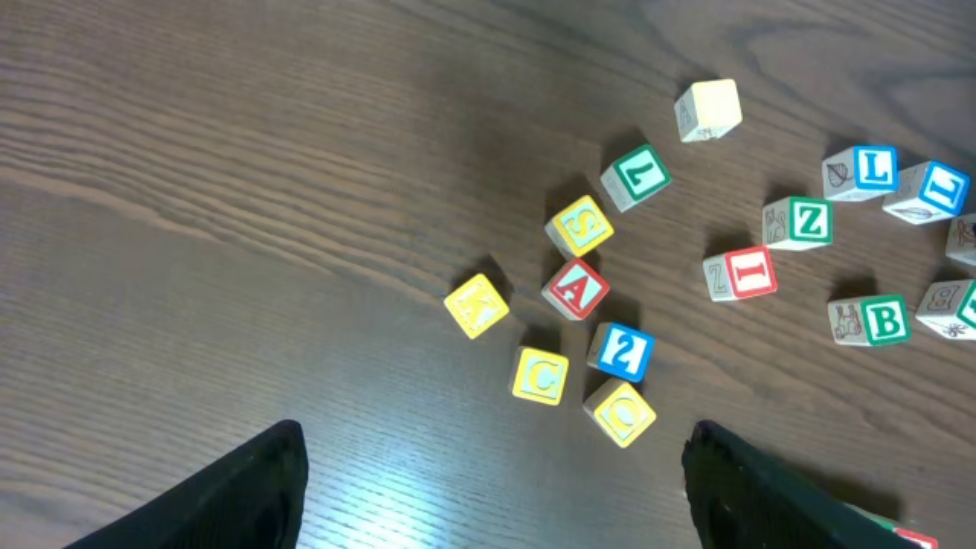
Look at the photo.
Per the wrist feed, pointing the jaws at the block located at <706, 107> needs a move up.
Laterally, the yellow cube located at <476, 305> lies away from the gripper tips by 0.009 meters left.
Compared with the fingertips, the block located at <706, 107> sits off to the side by 0.142 meters right.
